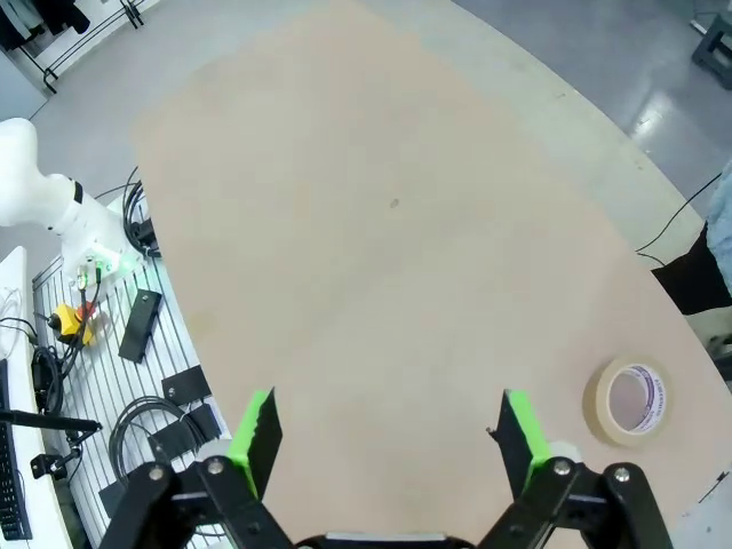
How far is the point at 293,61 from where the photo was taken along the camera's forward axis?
0.734 meters

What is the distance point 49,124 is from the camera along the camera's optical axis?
7.980ft

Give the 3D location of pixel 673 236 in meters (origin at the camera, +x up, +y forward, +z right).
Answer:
(0.196, 1.331, 1.247)

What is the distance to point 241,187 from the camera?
634mm

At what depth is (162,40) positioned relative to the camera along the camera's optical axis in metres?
2.457

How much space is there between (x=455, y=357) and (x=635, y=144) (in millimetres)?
1668

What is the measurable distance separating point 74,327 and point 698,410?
1.101 m

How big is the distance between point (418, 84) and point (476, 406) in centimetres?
52.9

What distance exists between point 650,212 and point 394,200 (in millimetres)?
1400

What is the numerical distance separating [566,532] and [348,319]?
0.387 metres

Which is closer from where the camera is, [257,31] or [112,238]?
[112,238]

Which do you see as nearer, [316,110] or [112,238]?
[316,110]

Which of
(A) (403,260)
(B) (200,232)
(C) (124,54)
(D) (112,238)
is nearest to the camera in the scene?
(A) (403,260)

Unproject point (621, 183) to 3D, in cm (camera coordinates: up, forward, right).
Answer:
(42.2, 144.8, 106.6)

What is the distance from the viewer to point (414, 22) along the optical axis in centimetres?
200.3

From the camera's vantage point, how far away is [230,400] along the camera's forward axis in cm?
51.2

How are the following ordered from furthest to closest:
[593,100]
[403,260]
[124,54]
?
[124,54] > [593,100] > [403,260]

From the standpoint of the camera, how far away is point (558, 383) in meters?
0.448

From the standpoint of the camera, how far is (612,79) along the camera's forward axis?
164.8 cm

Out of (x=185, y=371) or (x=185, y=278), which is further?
(x=185, y=371)

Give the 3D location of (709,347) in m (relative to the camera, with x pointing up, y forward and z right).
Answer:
(-0.236, 1.133, 1.284)

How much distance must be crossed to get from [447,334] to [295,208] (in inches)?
11.39

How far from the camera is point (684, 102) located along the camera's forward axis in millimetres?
1538
